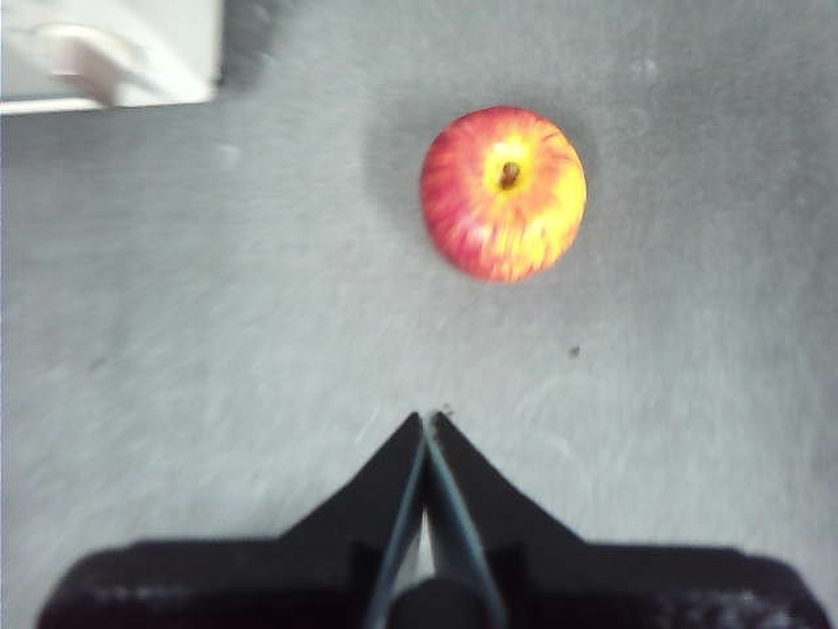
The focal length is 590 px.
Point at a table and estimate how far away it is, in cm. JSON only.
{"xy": [198, 329], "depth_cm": 30.9}
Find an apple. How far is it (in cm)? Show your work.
Pixel: (504, 195)
Opposite edges: (503, 106), (503, 281)
Size in the image = 281 - 106 = 175 px
Actual size ≈ 7.4 cm
Distance from the camera = focal length * actual size / size in the image = 590 * 7.4 / 175 = 24.9 cm
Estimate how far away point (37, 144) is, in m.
0.329
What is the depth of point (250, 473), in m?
0.298
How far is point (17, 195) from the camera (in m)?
0.326
